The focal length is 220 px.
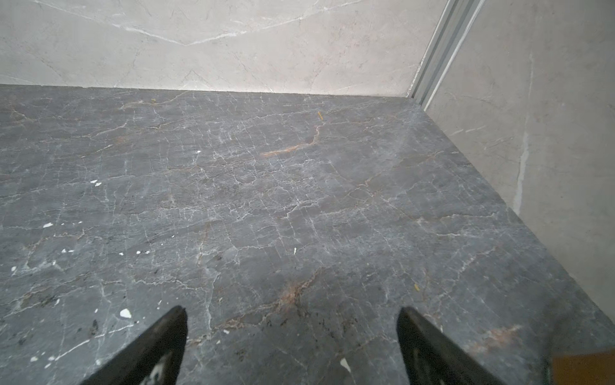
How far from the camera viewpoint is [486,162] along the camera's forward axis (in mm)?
341

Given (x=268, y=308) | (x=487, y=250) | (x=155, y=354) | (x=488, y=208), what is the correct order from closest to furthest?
(x=155, y=354) → (x=268, y=308) → (x=487, y=250) → (x=488, y=208)

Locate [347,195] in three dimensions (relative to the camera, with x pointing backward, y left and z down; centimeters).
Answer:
(-24.7, -6.1, 0.3)

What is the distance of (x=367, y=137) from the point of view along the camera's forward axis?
0.324m

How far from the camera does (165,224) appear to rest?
0.208m

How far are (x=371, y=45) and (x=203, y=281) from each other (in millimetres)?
435

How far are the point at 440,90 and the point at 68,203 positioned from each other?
1.930 ft

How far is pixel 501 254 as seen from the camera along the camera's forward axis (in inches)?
8.34

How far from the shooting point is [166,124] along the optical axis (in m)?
0.311

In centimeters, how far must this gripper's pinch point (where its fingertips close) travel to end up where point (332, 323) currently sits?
8.7

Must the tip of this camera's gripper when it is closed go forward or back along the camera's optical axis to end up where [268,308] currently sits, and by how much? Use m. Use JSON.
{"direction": "forward", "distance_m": 0.073}

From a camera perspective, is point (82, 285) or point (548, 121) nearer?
point (82, 285)

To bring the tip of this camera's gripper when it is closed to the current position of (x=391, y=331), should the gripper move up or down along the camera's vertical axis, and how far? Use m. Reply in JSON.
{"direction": "down", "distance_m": 0.048}

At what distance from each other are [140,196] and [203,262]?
0.346 feet

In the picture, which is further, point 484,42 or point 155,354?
point 484,42

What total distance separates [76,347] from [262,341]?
0.124m

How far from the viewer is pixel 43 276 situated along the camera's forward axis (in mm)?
171

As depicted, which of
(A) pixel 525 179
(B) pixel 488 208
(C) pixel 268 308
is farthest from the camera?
(A) pixel 525 179

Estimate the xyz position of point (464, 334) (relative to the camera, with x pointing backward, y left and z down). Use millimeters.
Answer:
(-165, -131, 101)

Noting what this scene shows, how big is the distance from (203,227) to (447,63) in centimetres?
48.9

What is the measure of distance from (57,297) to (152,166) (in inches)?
5.51

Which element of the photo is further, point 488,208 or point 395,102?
point 395,102

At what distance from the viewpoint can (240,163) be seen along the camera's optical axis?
0.270 metres

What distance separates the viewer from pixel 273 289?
0.177 meters

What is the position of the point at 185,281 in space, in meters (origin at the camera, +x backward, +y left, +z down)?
(-0.176, 0.088, 0.067)

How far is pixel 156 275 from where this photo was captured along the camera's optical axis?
0.581 ft

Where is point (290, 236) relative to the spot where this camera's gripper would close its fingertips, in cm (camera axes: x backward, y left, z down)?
(-11.4, 0.2, -1.1)
